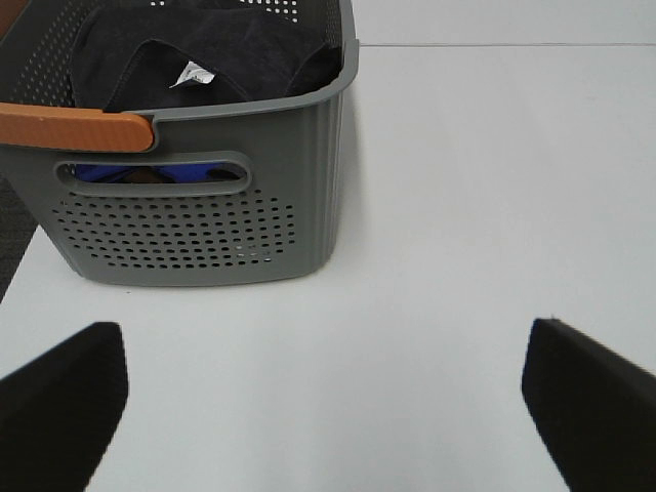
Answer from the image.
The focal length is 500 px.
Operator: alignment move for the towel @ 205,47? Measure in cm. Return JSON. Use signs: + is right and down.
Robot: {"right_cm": -10.8, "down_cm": -5.7}
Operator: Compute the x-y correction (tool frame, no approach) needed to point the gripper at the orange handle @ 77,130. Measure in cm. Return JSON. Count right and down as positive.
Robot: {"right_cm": -12.7, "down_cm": -2.3}
